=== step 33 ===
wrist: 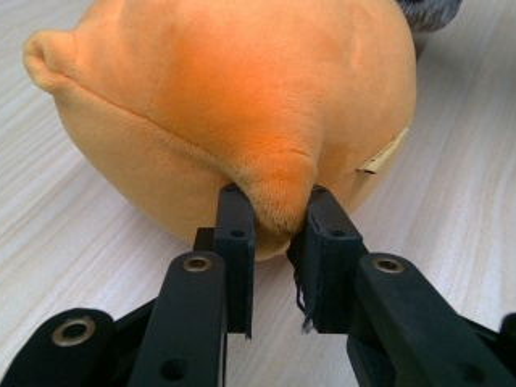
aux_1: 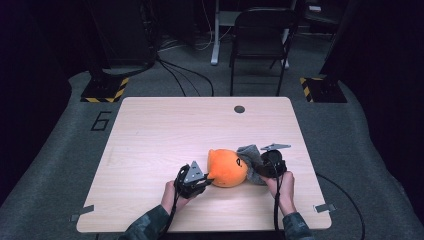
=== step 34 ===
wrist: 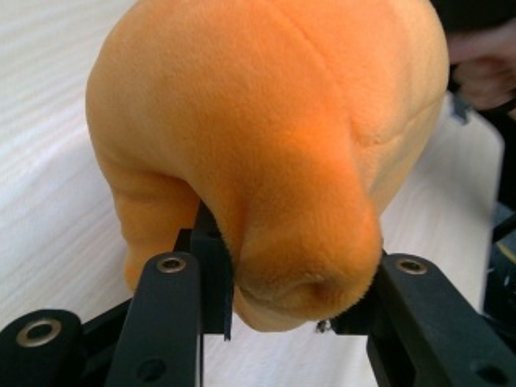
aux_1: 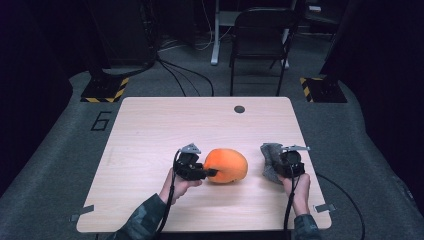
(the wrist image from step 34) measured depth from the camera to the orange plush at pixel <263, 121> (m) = 0.06
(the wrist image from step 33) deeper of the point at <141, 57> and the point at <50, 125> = point at <50, 125>
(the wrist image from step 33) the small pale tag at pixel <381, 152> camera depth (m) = 0.12
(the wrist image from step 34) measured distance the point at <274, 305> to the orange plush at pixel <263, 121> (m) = 0.04
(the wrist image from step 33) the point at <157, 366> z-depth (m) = 0.05
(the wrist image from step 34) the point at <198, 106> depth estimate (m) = 0.07
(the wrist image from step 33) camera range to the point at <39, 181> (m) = 0.19
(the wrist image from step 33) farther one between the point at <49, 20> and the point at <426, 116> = point at <49, 20>
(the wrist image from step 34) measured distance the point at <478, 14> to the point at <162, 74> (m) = 0.22
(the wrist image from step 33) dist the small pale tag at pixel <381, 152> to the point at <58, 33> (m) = 0.11
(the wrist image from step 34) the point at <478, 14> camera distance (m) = 0.21
